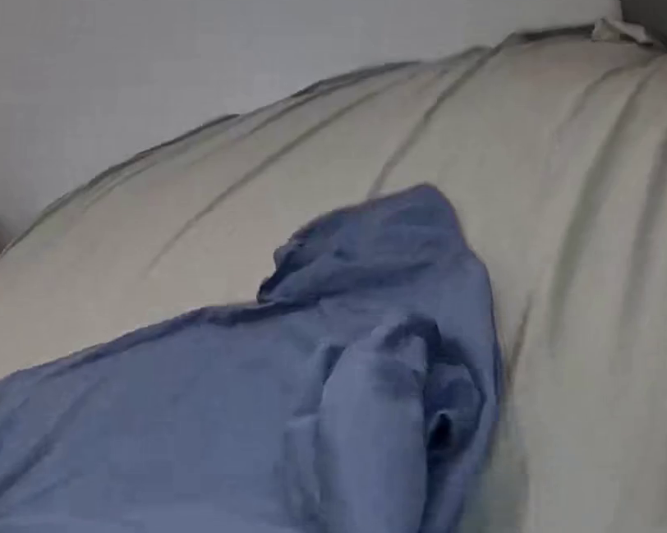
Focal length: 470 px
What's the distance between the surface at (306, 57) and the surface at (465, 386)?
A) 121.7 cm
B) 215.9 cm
A
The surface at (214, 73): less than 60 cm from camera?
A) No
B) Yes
A
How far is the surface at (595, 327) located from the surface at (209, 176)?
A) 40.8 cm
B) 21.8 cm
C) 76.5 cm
C
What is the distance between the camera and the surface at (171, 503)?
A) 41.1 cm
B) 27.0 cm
B
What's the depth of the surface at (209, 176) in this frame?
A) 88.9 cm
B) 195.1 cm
A
